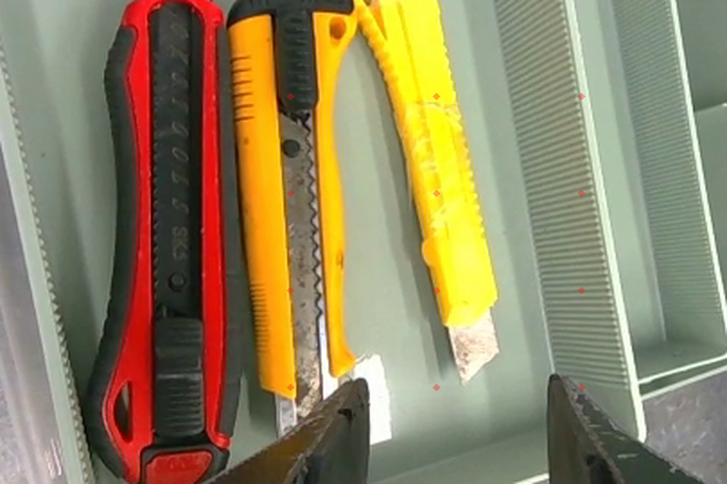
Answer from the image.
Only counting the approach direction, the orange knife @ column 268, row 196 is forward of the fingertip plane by 7.5 centimetres.
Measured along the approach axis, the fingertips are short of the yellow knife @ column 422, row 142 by 10.9 centimetres.
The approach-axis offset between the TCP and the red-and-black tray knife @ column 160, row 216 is 6.2 centimetres.
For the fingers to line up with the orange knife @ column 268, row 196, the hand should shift 5.5 centimetres left.
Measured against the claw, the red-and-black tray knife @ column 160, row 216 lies left.
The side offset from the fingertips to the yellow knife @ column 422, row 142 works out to 1.2 centimetres left.
